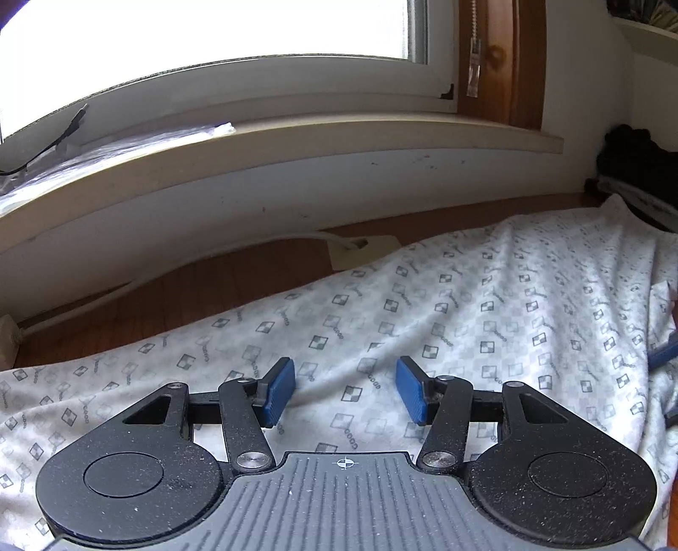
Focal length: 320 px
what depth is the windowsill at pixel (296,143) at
Estimated at 217 mm.
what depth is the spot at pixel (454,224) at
Estimated at 332 mm.
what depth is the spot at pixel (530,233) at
Estimated at 283 mm.
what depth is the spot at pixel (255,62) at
Estimated at 269 mm.
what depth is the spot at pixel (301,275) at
Estimated at 249 mm.
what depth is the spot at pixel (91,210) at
Estimated at 165 mm.
